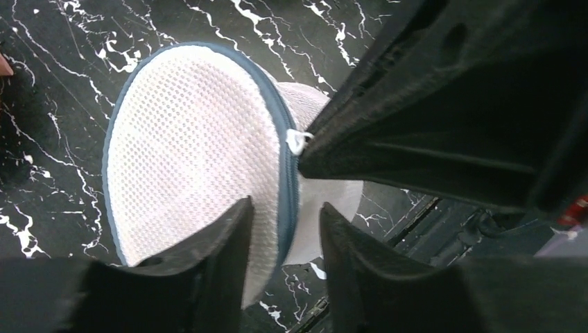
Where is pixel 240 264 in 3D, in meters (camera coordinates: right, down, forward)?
(-0.018, 0.035, 0.111)

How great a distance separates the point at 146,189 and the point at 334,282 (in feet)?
0.41

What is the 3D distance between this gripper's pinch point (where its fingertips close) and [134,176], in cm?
9.2

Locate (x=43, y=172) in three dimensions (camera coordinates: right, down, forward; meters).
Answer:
(-0.239, 0.003, 0.288)

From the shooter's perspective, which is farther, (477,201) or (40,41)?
(40,41)

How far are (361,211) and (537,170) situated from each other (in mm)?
254

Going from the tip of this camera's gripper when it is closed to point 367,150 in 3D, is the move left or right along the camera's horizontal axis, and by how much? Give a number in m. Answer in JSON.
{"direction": "right", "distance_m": 0.030}

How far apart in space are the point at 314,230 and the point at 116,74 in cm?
27.0

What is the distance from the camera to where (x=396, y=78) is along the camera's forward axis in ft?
0.26

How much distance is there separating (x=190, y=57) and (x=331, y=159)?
89mm

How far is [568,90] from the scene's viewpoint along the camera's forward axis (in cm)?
6.1

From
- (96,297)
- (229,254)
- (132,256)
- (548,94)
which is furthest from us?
(132,256)

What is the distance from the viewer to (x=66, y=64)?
0.29 metres

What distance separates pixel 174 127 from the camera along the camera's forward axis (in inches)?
6.22

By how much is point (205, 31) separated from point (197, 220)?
236 millimetres

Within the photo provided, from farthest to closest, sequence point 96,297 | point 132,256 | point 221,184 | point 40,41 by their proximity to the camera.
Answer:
point 40,41 > point 132,256 > point 221,184 > point 96,297

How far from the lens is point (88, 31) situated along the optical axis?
0.30m

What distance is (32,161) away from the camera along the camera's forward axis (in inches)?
11.32

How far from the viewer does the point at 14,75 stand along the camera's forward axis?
28.8cm

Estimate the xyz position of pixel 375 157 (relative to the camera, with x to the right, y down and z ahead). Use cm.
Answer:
(3.1, -0.4, 10.8)

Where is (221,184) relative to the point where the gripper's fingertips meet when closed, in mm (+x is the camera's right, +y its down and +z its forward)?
(-31, -11, 0)

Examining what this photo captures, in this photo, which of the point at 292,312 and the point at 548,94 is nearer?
the point at 548,94

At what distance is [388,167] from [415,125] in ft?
0.08

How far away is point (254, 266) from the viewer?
142 mm

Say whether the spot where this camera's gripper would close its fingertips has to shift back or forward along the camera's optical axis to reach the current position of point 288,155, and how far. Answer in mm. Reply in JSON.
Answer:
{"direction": "back", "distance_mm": 24}

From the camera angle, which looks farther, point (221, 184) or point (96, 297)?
point (221, 184)

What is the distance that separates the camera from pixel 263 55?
1.056 ft
